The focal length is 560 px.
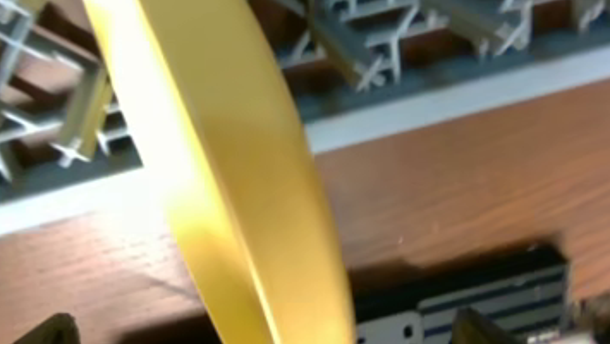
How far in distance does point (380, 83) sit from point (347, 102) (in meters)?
0.02

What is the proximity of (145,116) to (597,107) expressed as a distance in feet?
0.83

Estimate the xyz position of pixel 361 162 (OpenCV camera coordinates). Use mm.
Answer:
(31, -5, 318)

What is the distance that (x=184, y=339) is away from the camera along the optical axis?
14.03 inches

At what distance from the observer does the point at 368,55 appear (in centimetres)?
23.1

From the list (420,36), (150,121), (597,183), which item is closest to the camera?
(150,121)

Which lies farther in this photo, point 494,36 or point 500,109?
point 500,109

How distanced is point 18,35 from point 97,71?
3.7 centimetres

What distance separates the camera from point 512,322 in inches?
14.86

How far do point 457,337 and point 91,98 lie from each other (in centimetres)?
18.4

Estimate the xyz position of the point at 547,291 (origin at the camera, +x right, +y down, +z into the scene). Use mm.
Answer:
(154, 76, 372)

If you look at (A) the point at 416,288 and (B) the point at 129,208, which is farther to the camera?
(A) the point at 416,288

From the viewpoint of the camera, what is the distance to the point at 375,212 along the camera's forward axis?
337 mm

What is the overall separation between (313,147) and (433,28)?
0.08m

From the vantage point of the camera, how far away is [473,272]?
369mm

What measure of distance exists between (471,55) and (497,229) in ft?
0.41

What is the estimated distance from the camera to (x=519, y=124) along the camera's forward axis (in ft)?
1.07

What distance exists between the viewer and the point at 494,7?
0.903ft

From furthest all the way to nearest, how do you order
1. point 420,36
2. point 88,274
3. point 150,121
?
point 88,274
point 420,36
point 150,121

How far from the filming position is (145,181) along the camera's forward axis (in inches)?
11.01

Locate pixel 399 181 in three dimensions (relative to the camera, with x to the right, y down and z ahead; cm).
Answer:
(5.4, 0.5, 32.9)

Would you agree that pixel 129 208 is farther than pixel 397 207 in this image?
No

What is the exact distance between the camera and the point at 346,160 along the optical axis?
1.035 feet
